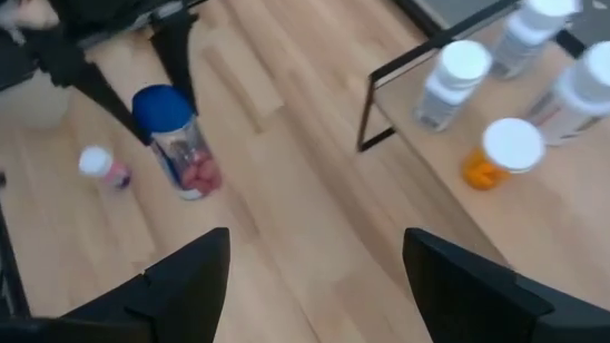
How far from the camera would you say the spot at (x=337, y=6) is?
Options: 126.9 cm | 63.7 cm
63.7 cm
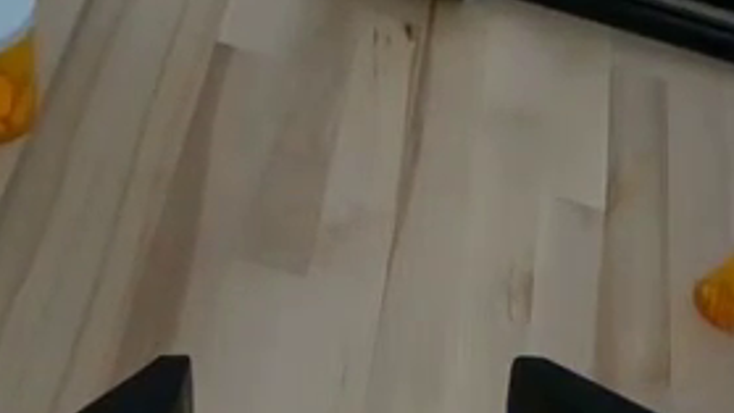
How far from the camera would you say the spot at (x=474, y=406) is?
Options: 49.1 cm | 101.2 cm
49.1 cm
